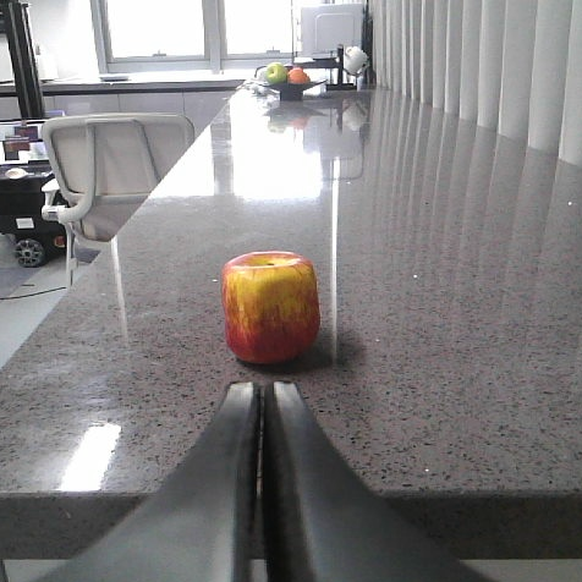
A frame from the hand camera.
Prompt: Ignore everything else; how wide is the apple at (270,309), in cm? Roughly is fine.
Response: I'd put it at 6 cm.

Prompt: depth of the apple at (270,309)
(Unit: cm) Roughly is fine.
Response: Estimated at 37 cm.

